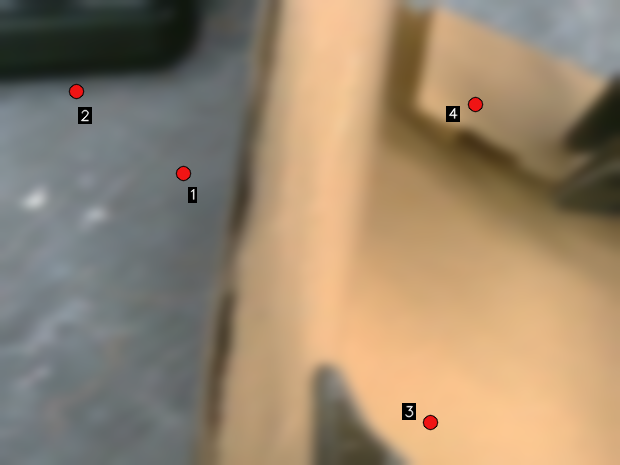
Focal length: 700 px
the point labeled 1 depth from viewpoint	32.0 cm
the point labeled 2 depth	32.4 cm
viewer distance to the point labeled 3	29.0 cm
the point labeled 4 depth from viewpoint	32.8 cm
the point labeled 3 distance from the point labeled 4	14.6 cm
